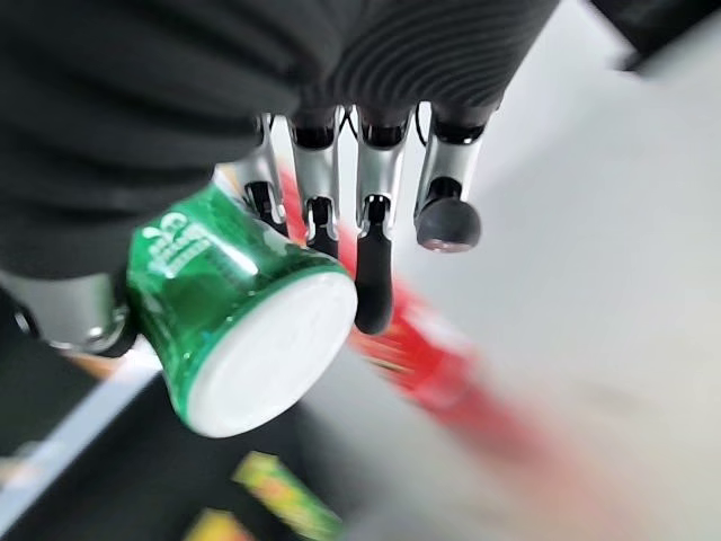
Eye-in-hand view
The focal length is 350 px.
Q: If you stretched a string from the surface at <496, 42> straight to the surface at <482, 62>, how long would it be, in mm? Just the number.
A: 6
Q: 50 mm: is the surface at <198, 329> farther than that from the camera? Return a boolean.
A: true
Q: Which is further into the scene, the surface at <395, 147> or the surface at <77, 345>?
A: surface at <395, 147>
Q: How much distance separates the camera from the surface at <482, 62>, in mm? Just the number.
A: 74
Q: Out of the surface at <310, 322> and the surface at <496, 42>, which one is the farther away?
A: surface at <310, 322>
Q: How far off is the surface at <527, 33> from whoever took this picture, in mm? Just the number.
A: 68
